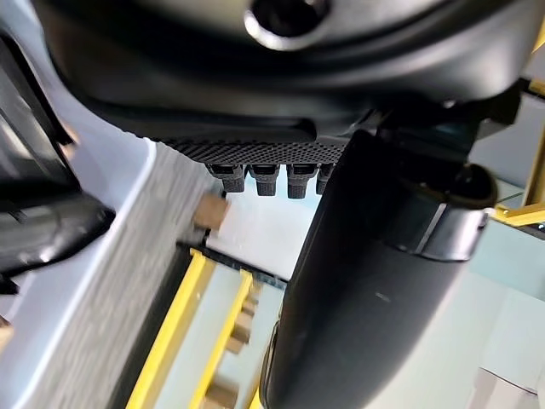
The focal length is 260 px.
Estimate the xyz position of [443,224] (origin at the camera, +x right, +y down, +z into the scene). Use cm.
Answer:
(3.5, 0.2, 5.6)

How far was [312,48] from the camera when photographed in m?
0.05

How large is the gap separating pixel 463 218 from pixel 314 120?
40 mm

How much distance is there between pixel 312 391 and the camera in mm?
85

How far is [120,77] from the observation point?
5.5 cm

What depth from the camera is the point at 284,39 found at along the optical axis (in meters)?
0.05

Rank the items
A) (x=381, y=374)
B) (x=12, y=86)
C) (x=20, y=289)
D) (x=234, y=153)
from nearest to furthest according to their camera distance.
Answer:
(x=381, y=374), (x=234, y=153), (x=12, y=86), (x=20, y=289)

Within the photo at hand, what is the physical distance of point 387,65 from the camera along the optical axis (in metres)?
0.05

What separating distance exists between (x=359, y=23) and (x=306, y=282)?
0.06m

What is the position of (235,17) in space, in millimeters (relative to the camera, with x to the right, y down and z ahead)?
(-9, -37, 47)

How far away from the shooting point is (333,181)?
68 millimetres

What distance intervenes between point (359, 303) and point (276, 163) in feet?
0.26

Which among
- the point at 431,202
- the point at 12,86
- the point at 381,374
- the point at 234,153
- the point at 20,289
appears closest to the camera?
the point at 431,202

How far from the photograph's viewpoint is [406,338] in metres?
0.07

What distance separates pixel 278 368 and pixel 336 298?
4.0 centimetres

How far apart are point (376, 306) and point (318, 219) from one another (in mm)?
28

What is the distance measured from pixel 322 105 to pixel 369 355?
69mm

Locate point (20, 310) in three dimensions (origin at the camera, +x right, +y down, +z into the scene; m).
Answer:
(-0.460, 0.163, 0.436)

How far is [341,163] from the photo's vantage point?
0.07m

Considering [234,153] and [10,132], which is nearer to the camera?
[234,153]

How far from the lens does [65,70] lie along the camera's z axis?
0.06m

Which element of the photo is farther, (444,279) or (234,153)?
(234,153)

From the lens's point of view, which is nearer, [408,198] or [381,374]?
[408,198]
